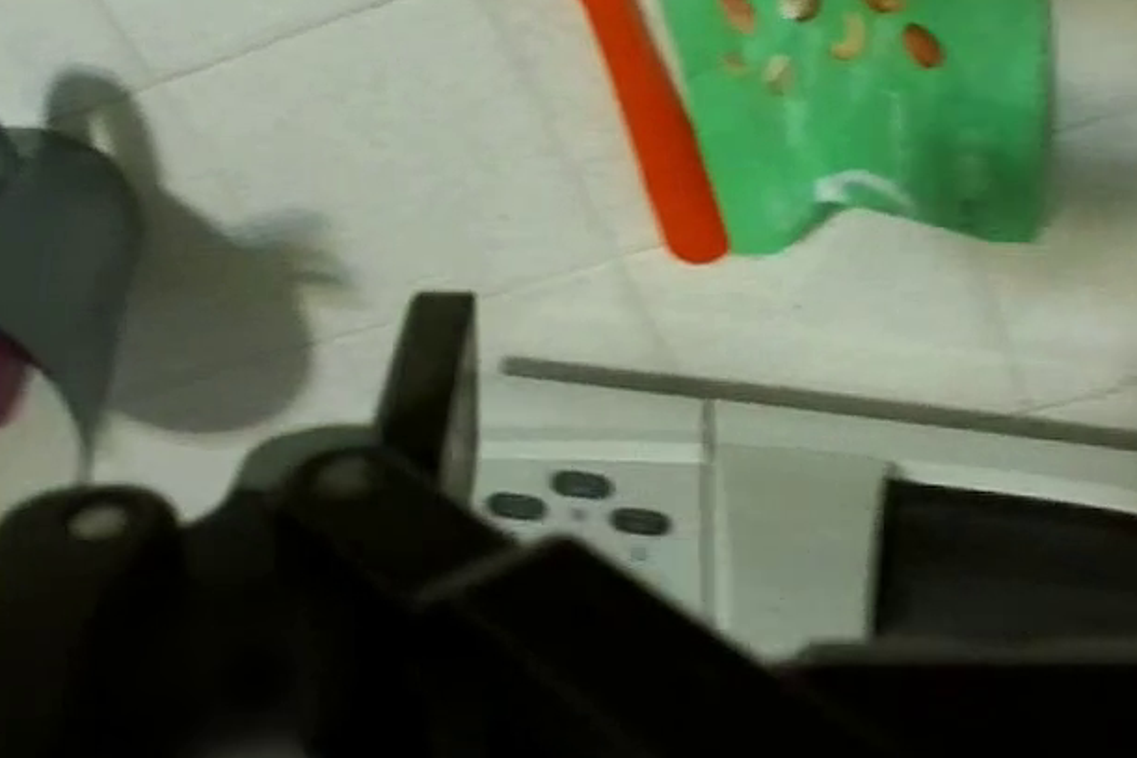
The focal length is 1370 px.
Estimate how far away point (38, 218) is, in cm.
38.6
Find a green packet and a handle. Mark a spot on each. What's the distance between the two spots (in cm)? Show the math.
Green packet: at (864, 73), depth: about 37.2 cm
Handle: at (657, 125), depth: about 40.3 cm
Offset in the image plane: about 5.6 cm
Depth offset = 40.3 - 37.2 = 3.1 cm
Total distance = sqrt(offset in the image plane^2 + depth offset^2) = sqrt(5.6^2 + 3.1^2) = 6.4 cm
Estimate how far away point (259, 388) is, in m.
0.490
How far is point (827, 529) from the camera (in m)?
0.383
